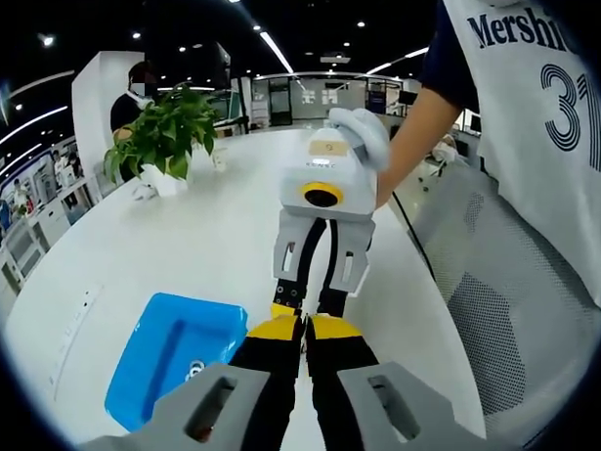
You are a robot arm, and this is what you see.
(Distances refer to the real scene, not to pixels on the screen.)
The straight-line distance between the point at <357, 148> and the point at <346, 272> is 10 cm.
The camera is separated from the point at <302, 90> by 505 cm.
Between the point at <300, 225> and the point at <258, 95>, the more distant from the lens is the point at <258, 95>.
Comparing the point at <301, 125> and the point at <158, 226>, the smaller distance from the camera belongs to the point at <158, 226>.
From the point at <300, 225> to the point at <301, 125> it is 595 cm.
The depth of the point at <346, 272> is 16 cm.
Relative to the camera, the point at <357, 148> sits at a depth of 13 cm.
